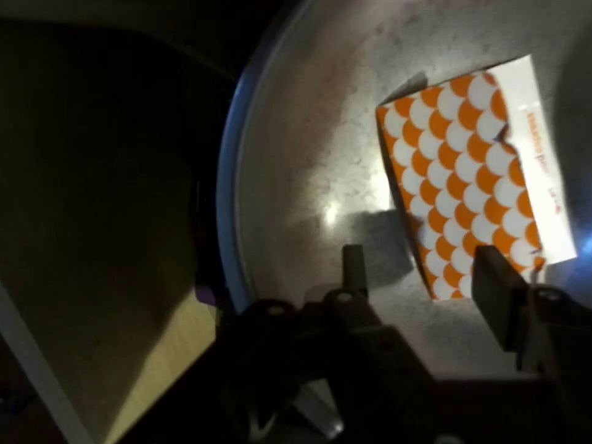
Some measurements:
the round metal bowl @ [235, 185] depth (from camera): 6.0 inches.
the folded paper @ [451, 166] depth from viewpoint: 7.3 inches.
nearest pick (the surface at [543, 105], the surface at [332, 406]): The surface at [332, 406].
